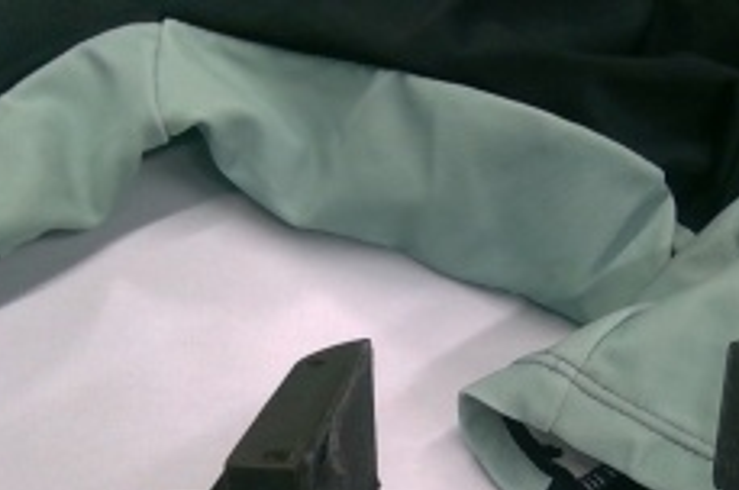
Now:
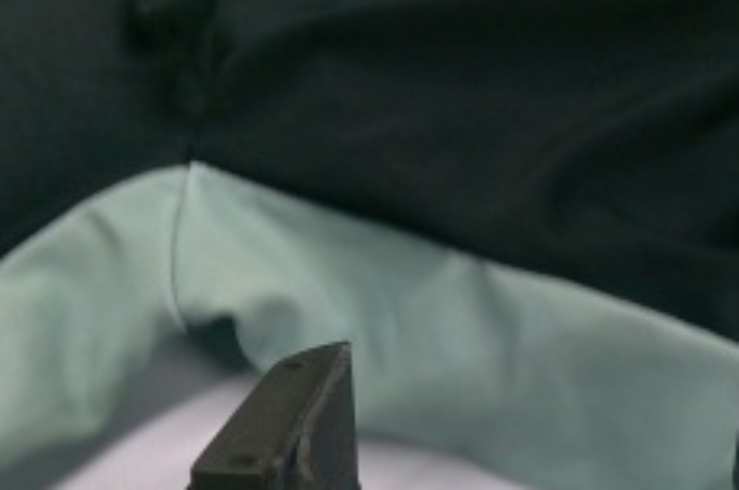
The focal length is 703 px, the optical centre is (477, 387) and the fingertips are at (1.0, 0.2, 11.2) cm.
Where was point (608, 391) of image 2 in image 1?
[509, 179]
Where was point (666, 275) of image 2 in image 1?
[548, 76]
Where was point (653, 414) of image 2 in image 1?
[546, 198]
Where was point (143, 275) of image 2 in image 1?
[132, 94]
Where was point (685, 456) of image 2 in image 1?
[576, 238]
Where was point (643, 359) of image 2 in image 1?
[534, 147]
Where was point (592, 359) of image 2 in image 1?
[493, 150]
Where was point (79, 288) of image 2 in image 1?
[77, 111]
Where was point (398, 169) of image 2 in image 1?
[336, 15]
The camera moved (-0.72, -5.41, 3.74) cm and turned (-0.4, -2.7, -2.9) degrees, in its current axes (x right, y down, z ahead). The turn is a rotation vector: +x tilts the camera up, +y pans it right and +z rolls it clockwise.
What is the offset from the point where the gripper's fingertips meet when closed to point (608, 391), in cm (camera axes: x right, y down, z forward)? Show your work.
Match in image 1: (509, 179)
Lens distortion: small
Without the rotation = (509, 179) rotated by (0.4, 2.7, 2.9) degrees = (553, 176)
Disparity in y = 176 − 391 = -215 px
Pixels from centre = 176 − 387 = -211 px
Depth = (focal length × move down − pixels from centre × move ahead) / disparity = (703 × (-5.41) − (-211) × 3.74) / (-215) = (-3803.23 − (-789.14)) / (-215) = -3014.09 / (-215) = 14.0 cm
Right of the camera = (x − centre x) × depth / focal length = (608 − 477) × 14.0 / 703 = 2.6 cm
Down from the camera = (y − centre y) × depth / focal length = (391 − 387) × 14.0 / 703 = 0.1 cm
Offset = (right, down, depth) − fingertips = (2.6, 0.1, 14.0) − (1.0, 0.2, 11.2) = (1.6, -0.1, 2.8) cm
Would the fingertips close on that exact spot? no
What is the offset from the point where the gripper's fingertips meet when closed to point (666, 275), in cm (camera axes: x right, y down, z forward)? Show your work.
Match in image 1: (548, 76)
Lens distortion: small
Without the rotation = (548, 76) rotated by (0.4, 2.7, 2.9) degrees = (598, 73)
Disparity in y = 73 − 275 = -202 px
Pixels from centre = 73 − 387 = -314 px
Depth = (focal length × move down − pixels from centre × move ahead) / disparity = (703 × (-5.41) − (-314) × 3.74) / (-202) = (-3803.23 − (-1174.36)) / (-202) = -2628.87 / (-202) = 13.0 cm
Right of the camera = (x − centre x) × depth / focal length = (666 − 477) × 13.0 / 703 = 3.5 cm
Down from the camera = (y − centre y) × depth / focal length = (275 − 387) × 13.0 / 703 = -2.1 cm
Offset = (right, down, depth) − fingertips = (3.5, -2.1, 13.0) − (1.0, 0.2, 11.2) = (2.5, -2.3, 1.8) cm
Would the fingertips close on that exact spot? no
